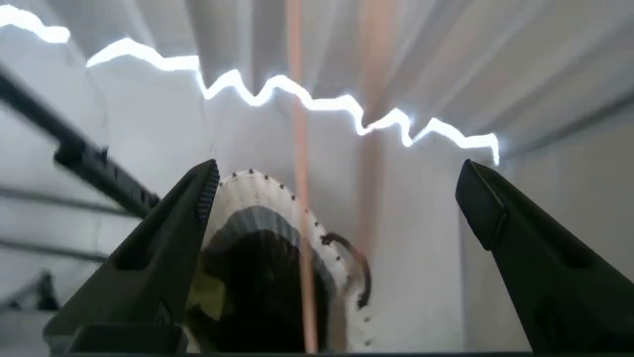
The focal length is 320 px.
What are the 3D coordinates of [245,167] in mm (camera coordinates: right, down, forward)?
(-246, -39, 1102)

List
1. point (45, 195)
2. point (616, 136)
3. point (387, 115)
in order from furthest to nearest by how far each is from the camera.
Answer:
point (387, 115) > point (45, 195) > point (616, 136)

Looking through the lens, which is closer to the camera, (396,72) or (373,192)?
(396,72)

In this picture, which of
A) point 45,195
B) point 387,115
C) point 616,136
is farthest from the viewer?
point 387,115

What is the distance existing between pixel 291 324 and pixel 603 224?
0.836 meters

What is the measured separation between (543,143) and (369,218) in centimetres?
58.4

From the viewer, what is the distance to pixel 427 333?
41.22 inches

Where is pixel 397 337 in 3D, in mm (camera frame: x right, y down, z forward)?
(262, 514, 1026)

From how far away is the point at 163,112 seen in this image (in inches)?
43.35

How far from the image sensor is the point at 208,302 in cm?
56.0

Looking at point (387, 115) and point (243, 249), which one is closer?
point (243, 249)

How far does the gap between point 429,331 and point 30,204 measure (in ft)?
4.274

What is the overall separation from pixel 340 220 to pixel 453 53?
0.618m

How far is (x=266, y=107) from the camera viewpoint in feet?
3.851

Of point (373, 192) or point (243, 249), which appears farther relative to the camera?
point (373, 192)

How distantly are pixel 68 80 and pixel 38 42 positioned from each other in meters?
0.181

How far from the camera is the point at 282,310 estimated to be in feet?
3.015

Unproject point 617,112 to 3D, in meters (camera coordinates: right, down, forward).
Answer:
(0.763, -0.167, 0.803)

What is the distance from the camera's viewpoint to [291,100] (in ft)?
3.911

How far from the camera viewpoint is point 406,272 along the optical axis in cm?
110.0

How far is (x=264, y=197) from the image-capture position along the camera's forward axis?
0.721 metres

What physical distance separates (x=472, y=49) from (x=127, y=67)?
111.7 centimetres

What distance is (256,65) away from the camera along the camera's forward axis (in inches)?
40.18
